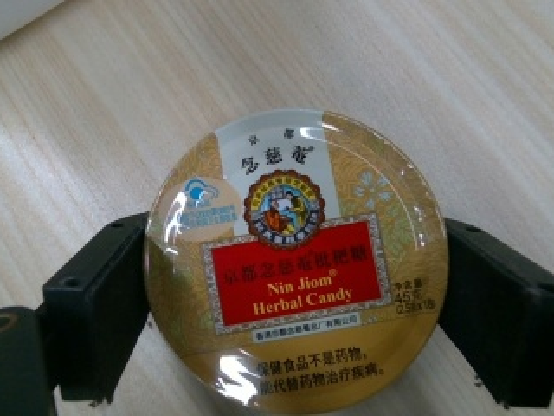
> Which of point x=16, y=253 or the tin at x=296, y=260 is the shorter distance from the camera? Reply in plain English.
The tin at x=296, y=260 is closer.
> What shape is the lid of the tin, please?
Round, like a circle
> Of point x=177, y=302 and point x=177, y=366, which one is farther from the camera? Reply in plain English.
point x=177, y=366
> Distance, the tin at x=296, y=260 to point x=212, y=175? Reply in plain English.
2.8 centimetres or so.
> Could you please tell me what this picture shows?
A gold tin of Nin Jiom Herbal Candy sits between two black gripper fingers above a light wood-grain surface.
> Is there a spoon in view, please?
No, there is no spoon in view.
> So how far away from us is point x=352, y=66 in this picture? Reply in plain English.
11.4 centimetres or so.
